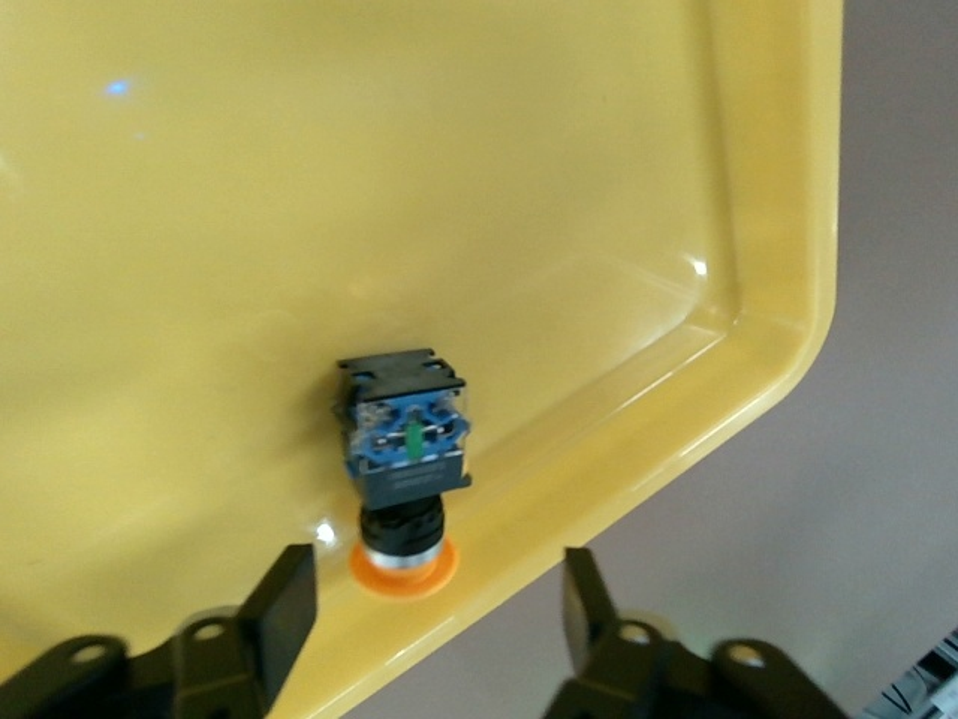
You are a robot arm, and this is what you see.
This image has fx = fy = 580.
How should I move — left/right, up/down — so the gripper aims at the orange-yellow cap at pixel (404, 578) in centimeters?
Left: 1.6 centimeters; down: 2.0 centimeters
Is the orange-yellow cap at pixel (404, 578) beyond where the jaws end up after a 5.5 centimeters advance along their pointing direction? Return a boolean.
False
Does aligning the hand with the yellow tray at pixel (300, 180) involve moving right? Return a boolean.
False
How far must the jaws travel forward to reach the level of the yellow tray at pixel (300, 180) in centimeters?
1.0 centimeters
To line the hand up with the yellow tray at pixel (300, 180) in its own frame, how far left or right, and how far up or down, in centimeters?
Left: 4.0 centimeters; up: 11.0 centimeters
